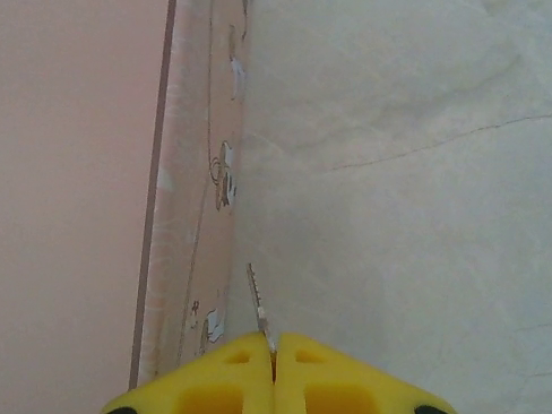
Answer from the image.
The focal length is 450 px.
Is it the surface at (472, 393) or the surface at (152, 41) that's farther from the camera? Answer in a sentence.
In terms of distance to the camera, between the surface at (472, 393) and the surface at (152, 41) the larger belongs to the surface at (472, 393).
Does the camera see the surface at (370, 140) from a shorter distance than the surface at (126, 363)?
no
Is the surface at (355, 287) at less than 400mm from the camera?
yes
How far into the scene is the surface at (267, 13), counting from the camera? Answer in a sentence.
The range from the camera to the surface at (267, 13) is 168mm.
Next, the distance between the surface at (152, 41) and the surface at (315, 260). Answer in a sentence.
The distance from the surface at (152, 41) to the surface at (315, 260) is 102mm.
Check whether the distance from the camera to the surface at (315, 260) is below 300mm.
yes
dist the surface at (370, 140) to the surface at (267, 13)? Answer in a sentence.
The segment joining the surface at (370, 140) and the surface at (267, 13) has a length of 63mm.
